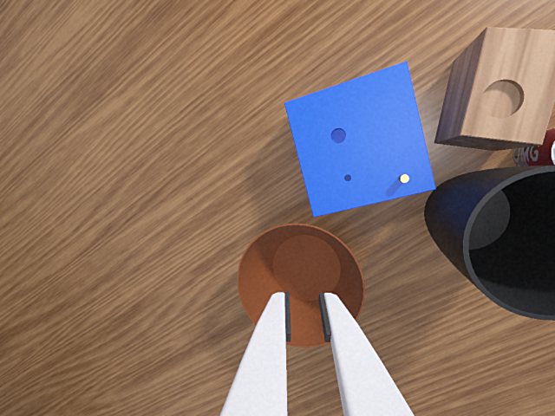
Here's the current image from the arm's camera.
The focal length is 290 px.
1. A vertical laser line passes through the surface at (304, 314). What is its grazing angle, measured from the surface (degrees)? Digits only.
25
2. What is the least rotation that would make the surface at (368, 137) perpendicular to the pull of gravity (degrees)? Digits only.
0
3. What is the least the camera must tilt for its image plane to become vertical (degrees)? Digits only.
75
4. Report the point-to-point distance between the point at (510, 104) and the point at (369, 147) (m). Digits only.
0.086
